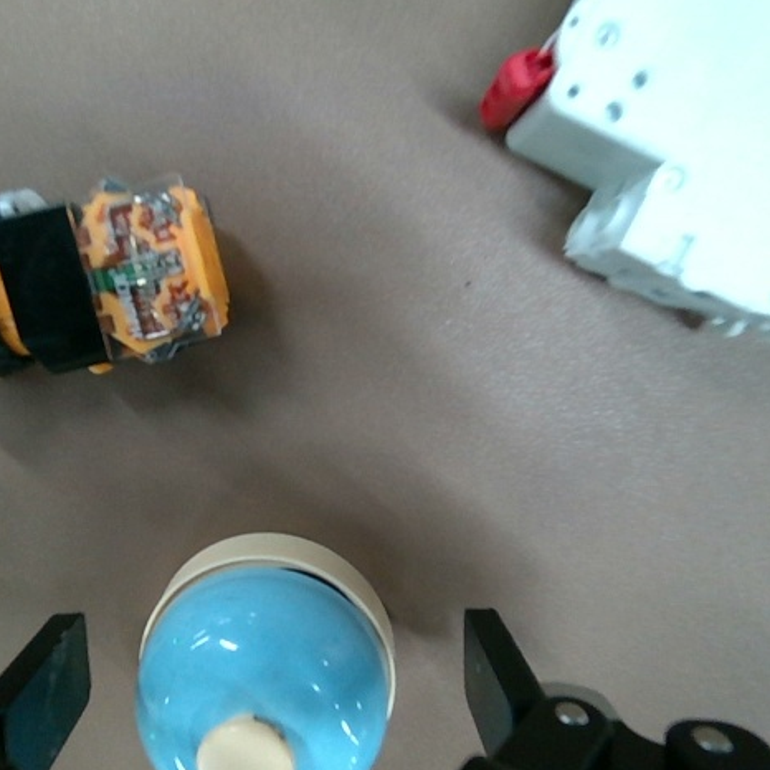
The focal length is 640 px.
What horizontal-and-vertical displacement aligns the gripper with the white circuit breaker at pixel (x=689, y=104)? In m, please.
0.073 m to the right, 0.114 m up
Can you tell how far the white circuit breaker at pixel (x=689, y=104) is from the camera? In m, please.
0.107 m
